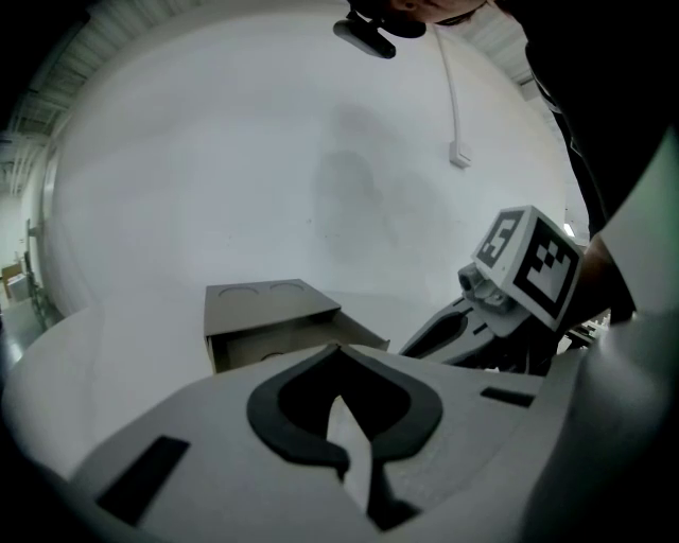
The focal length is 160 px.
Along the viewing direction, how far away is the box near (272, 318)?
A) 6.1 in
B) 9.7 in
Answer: B
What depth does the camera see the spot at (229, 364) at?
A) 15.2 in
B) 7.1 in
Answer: B
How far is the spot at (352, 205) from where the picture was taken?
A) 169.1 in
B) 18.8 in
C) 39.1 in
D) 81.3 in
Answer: B
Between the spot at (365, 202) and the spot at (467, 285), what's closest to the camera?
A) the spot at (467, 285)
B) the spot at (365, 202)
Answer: A
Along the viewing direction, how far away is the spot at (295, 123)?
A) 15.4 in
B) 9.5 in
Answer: A
